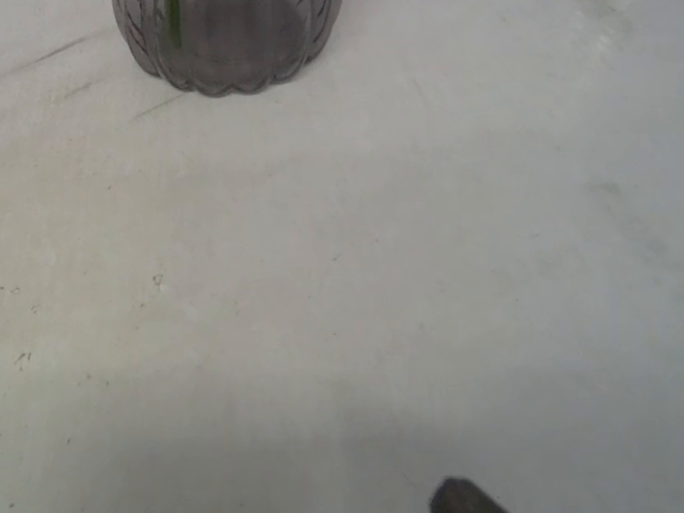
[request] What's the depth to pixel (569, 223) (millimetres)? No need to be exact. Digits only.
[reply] 218
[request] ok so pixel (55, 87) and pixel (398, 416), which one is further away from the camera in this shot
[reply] pixel (55, 87)
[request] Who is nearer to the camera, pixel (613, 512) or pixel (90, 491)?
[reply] pixel (90, 491)
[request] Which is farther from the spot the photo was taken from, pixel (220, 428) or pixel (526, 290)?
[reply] pixel (526, 290)
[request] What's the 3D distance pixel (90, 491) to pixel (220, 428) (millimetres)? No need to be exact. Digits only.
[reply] 38
